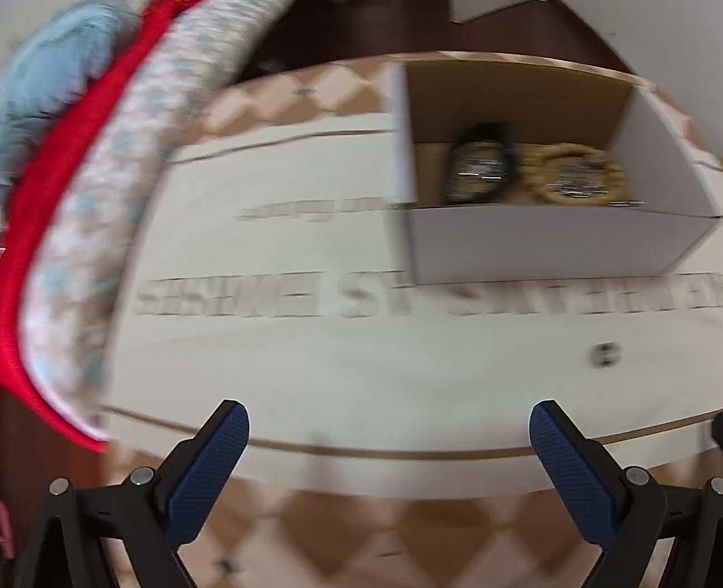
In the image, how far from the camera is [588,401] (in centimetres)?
14.9

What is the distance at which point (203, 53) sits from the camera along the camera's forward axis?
0.423 metres

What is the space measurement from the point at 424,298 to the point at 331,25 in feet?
5.746

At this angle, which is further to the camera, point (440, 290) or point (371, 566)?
point (440, 290)

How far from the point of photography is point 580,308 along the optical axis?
170mm

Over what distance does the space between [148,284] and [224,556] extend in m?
0.199

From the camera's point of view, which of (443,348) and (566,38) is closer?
(443,348)

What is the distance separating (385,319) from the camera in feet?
0.618

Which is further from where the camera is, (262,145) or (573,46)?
(573,46)

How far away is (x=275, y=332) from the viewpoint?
196 millimetres

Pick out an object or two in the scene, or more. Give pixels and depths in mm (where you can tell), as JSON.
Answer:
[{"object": "bead bracelet", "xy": [579, 181]}, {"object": "dark bracelet", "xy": [480, 161]}, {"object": "red blanket", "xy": [47, 175]}, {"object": "white cardboard box", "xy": [553, 246], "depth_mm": 148}]

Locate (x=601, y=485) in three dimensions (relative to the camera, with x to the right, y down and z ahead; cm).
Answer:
(5.5, 4.5, 5.7)

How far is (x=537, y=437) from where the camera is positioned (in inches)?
3.82

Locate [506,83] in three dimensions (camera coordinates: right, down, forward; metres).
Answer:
(0.092, -0.139, 0.180)

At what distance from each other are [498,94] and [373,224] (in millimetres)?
125

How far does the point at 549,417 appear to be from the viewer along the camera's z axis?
9.0cm

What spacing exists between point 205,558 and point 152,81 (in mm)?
573

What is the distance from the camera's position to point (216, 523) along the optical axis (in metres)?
0.154
